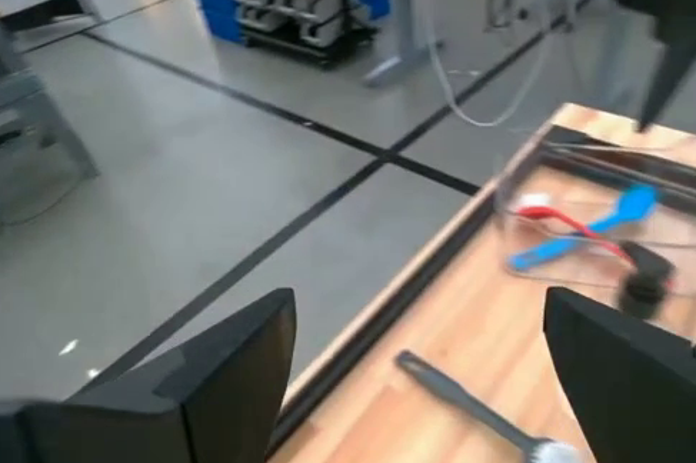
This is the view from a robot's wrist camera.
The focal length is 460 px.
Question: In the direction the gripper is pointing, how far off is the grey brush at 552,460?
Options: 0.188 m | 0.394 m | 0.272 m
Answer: 0.188 m

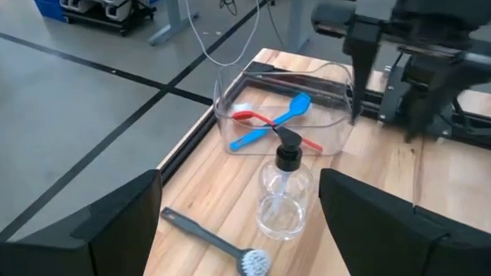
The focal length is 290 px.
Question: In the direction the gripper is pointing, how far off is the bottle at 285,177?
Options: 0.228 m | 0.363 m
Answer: 0.228 m

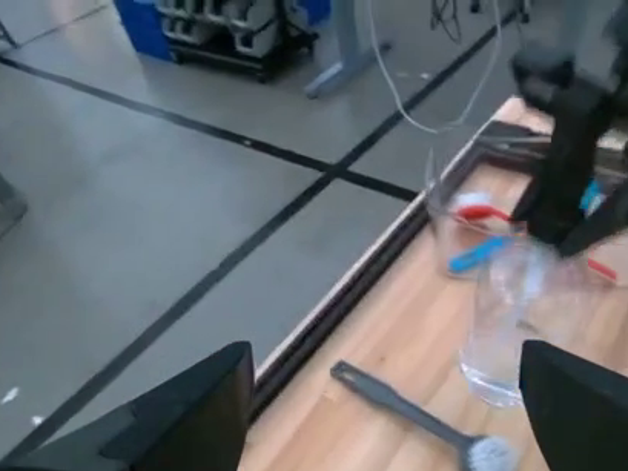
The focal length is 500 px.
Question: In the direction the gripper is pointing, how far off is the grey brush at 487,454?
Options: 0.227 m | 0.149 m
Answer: 0.227 m

